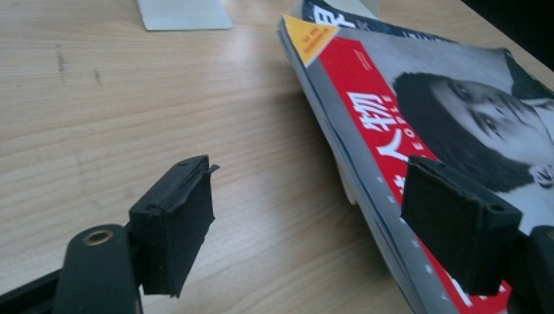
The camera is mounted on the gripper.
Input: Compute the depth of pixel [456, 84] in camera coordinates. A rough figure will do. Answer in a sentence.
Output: I'd estimate 23 centimetres.
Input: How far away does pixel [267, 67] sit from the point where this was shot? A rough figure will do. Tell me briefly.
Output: Roughly 27 centimetres.
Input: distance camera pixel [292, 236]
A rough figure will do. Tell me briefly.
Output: 18 centimetres or so.
